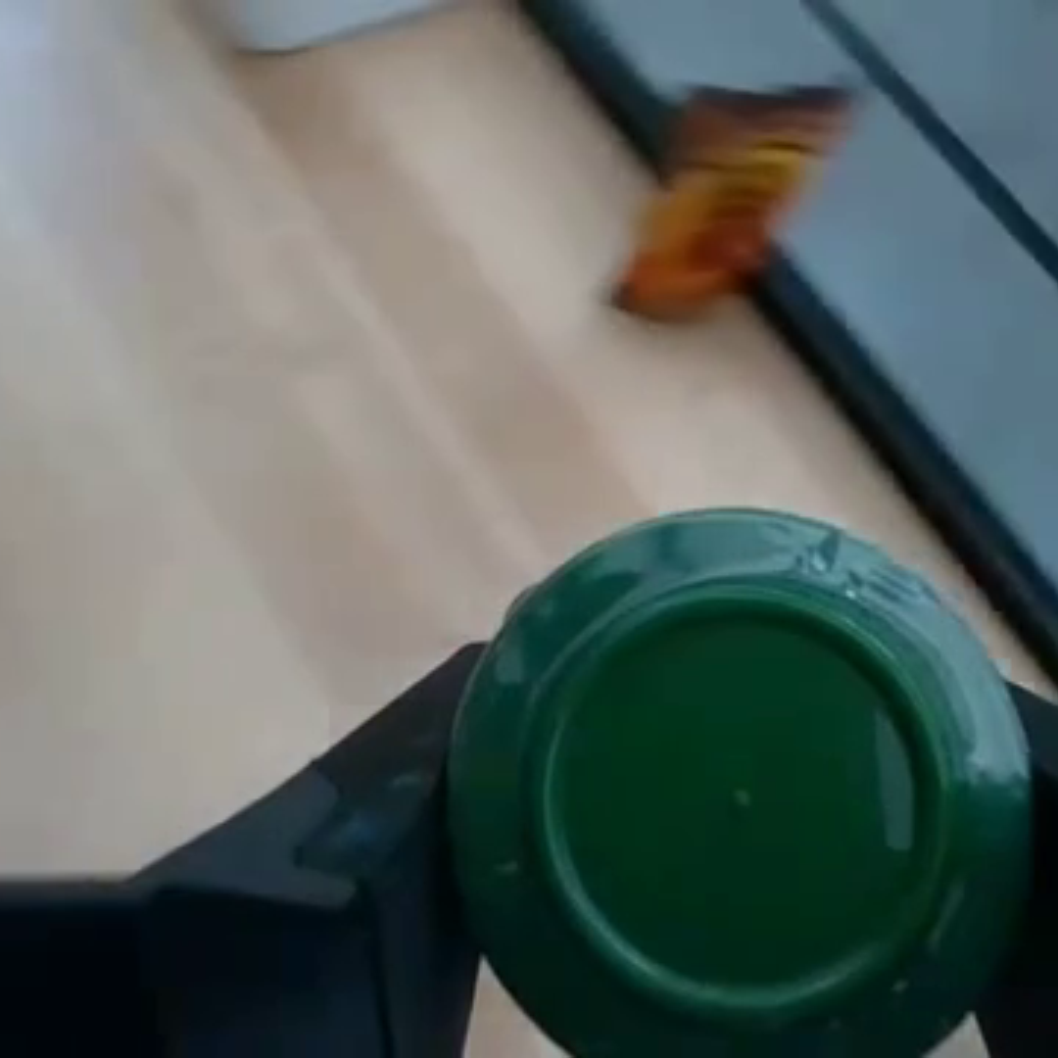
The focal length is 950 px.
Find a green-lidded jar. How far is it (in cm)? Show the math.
Position in the image: (739, 759)
Edge pixels: (451, 784), (1027, 784)
Apparent span = 1027 - 451 = 576 px
Physical span ≈ 4.4 cm
Distance from the camera = focal length · physical span / apparent span = 950 · 4.4 / 576 = 7.3 cm
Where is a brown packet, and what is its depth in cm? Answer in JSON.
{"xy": [750, 145], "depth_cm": 33.0}
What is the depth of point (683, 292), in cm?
39.3
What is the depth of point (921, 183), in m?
1.711
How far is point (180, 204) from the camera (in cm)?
38.2
